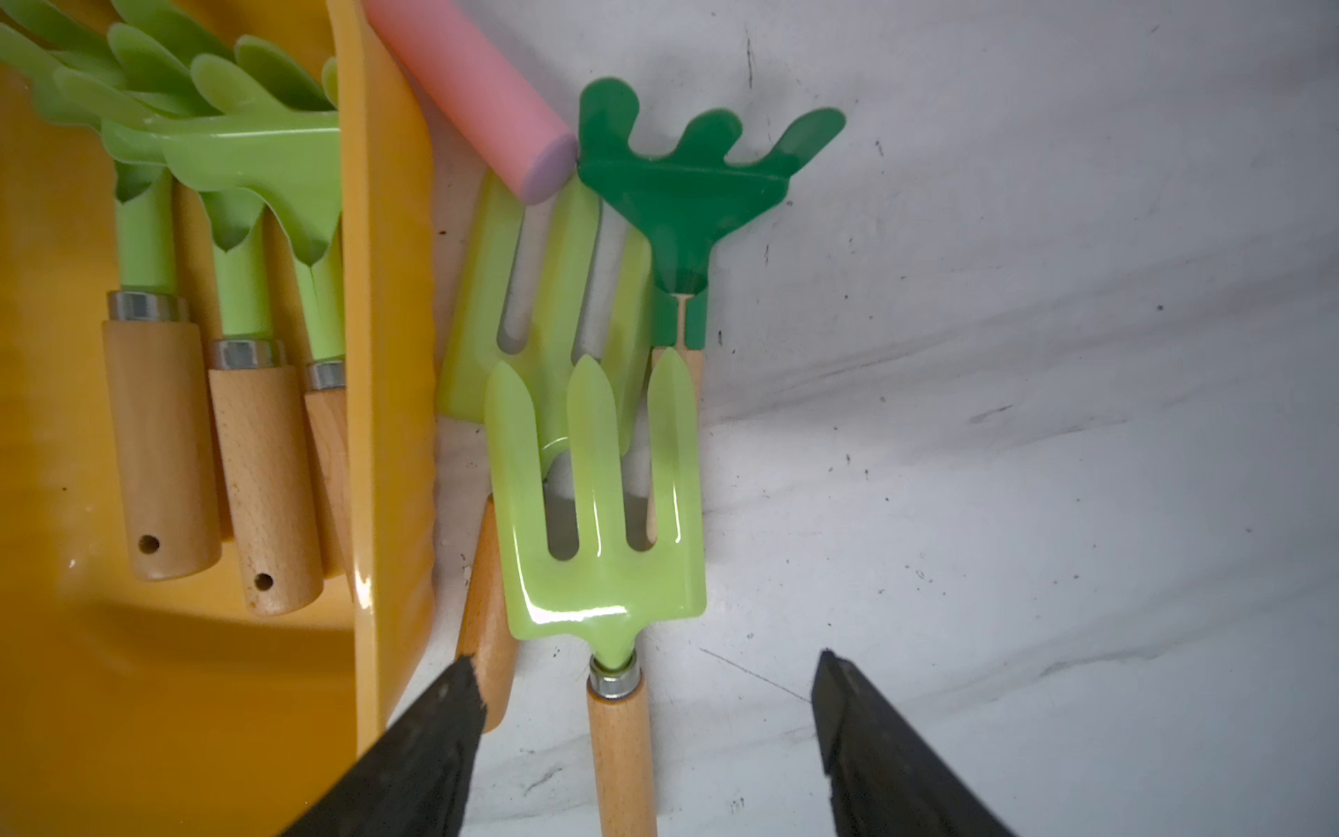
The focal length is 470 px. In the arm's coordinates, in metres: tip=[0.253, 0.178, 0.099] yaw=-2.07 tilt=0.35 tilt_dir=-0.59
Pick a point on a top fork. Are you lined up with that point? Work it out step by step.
Top fork: pixel (601, 551)
Where the gripper would land: (649, 551)
Error right in the image ≈ -0.016 m
Error up in the image ≈ 0.000 m
Image right, in the arm's axes = (cos(yaw), sin(yaw)) = (cos(-2.07), sin(-2.07)) = (-0.479, -0.878)
Image up, in the arm's axes = (-sin(yaw), cos(yaw)) = (0.878, -0.479)
Move = error right * image right + error up * image up = -0.016 * (-0.479, -0.878) + 0.000 * (0.878, -0.479) = (0.008, 0.014) m
Goal = tip + move = (0.253, 0.178) + (0.008, 0.014) = (0.261, 0.192) m
Distance to move = sqrt(0.008^2 + 0.014^2) = 0.016 m
Lined up (within 0.02 m)? 0.016 < 0.02, so yes
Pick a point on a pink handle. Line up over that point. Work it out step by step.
Pink handle: pixel (471, 95)
Where the gripper would land: (649, 551)
Error right in the image ≈ -0.053 m
Error up in the image ≈ 0.133 m
Image right, in the arm's axes = (cos(yaw), sin(yaw)) = (cos(-2.07), sin(-2.07)) = (-0.479, -0.878)
Image up, in the arm's axes = (-sin(yaw), cos(yaw)) = (0.878, -0.479)
Move = error right * image right + error up * image up = -0.053 * (-0.479, -0.878) + 0.133 * (0.878, -0.479) = (0.142, -0.017) m
Goal = tip + move = (0.253, 0.178) + (0.142, -0.017) = (0.395, 0.161) m
Distance to move = sqrt(0.142^2 + (-0.017)^2) = 0.143 m
Already lined up (within 0.02 m)? 0.143 >= 0.02, so no
